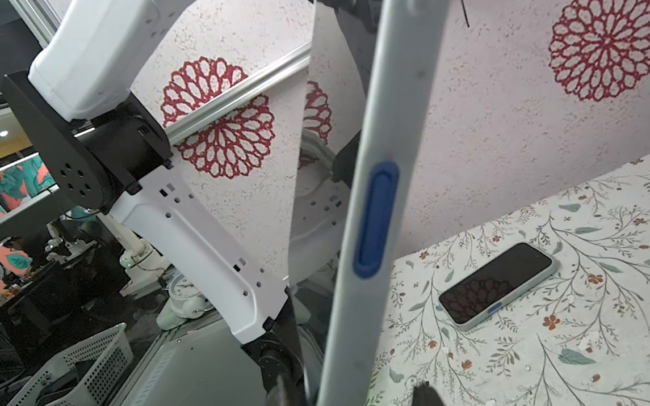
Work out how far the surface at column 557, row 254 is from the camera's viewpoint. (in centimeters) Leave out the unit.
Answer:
49.1
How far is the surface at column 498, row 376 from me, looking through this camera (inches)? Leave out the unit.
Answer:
15.8
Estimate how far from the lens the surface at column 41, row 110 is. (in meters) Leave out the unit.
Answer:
0.338
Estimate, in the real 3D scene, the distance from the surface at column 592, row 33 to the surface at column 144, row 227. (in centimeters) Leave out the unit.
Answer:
67.0
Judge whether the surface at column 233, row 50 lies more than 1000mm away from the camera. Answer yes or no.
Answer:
No
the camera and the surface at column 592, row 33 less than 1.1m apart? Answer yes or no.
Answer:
Yes
